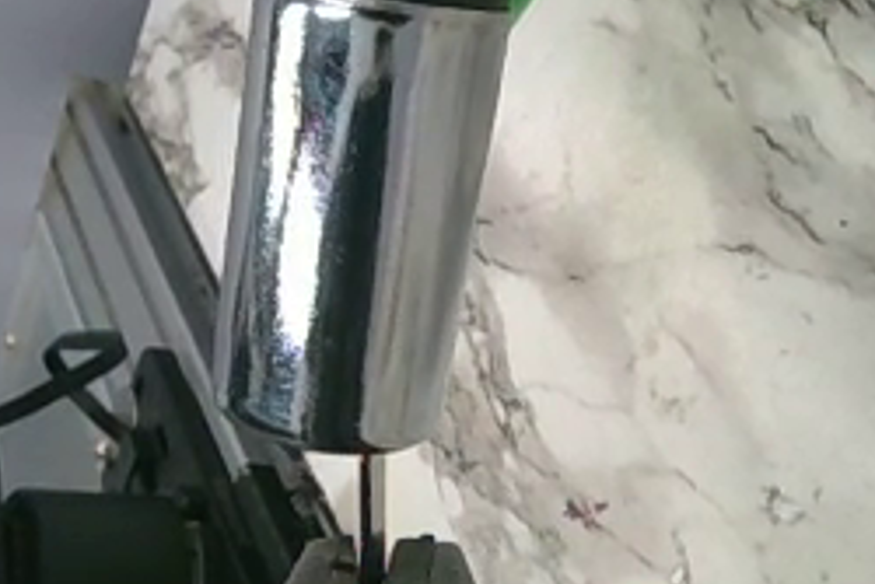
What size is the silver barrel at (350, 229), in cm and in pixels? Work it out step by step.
Real size ~ 3.8 cm
Opposite edges: (318, 450), (384, 0)
Apparent size = sqrt((384 - 318)**2 + (450 - 0)**2) = 455 px
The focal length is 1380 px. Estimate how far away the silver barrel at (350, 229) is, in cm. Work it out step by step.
Depth = focal length * real size / apparent size = 1380 * 3.8 / 455 = 11.5 cm
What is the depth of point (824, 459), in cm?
23.7
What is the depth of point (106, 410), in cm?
50.5
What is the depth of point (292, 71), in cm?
11.0
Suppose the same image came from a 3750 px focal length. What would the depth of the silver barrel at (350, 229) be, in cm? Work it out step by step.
Depth = focal length * real size / apparent size = 3750 * 3.8 / 455 = 31.3 cm
